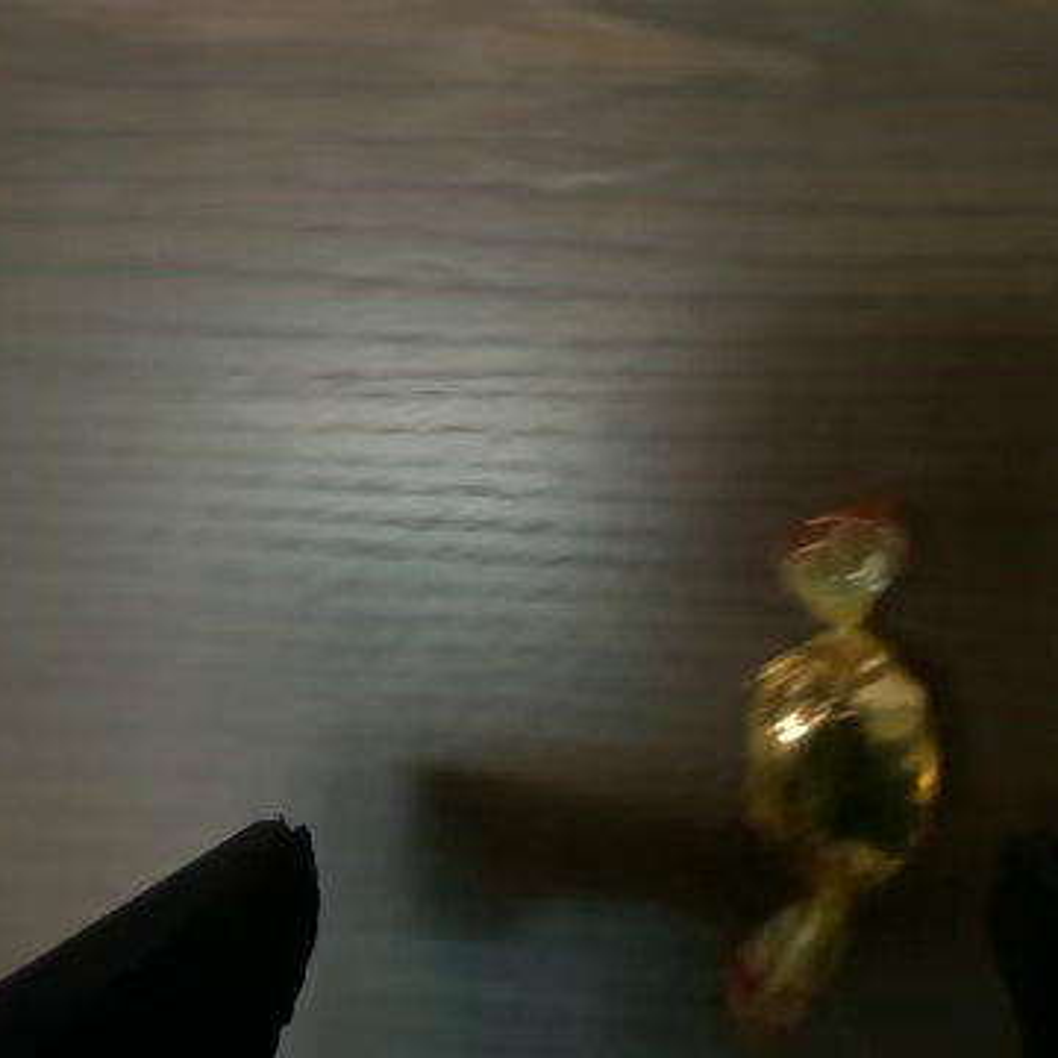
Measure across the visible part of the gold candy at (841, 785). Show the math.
Physical size ~ 5.4 cm
Edge pixels: (830, 975), (857, 511)
Size in the image = sqrt((857 - 830)**2 + (975 - 511)**2) = 465 px
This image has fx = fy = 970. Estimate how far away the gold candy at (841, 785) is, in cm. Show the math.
Distance from the camera = focal length * physical size / size in the image = 970 * 5.4 / 465 = 11.3 cm
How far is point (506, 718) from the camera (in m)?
0.115
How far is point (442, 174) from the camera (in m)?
0.113
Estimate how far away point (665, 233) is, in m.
0.112
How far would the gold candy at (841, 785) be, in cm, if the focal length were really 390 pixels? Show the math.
Distance from the camera = focal length * physical size / size in the image = 390 * 5.4 / 465 = 4.5 cm
